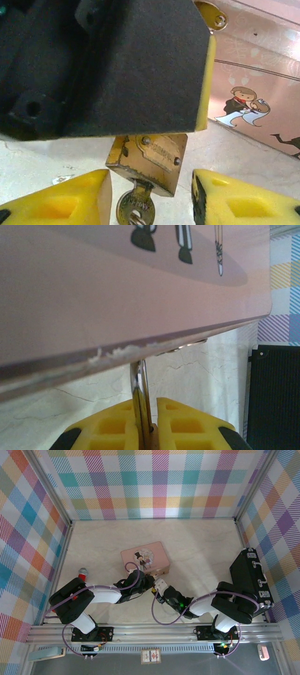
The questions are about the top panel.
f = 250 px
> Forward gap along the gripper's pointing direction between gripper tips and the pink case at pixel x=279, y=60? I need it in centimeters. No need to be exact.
5cm.
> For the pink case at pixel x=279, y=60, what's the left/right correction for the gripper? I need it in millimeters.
Right: 64mm.
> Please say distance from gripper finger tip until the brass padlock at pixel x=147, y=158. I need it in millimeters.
14mm.
